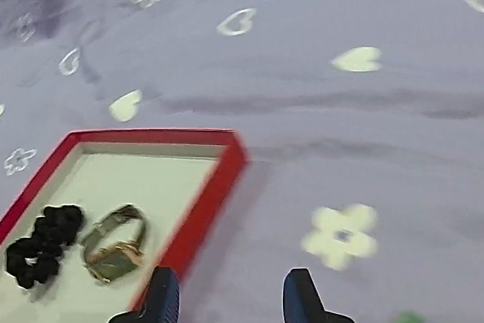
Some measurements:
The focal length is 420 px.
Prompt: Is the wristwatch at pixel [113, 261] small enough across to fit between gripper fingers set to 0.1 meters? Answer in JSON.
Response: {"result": true}

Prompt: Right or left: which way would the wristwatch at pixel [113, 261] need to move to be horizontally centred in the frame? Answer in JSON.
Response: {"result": "right"}

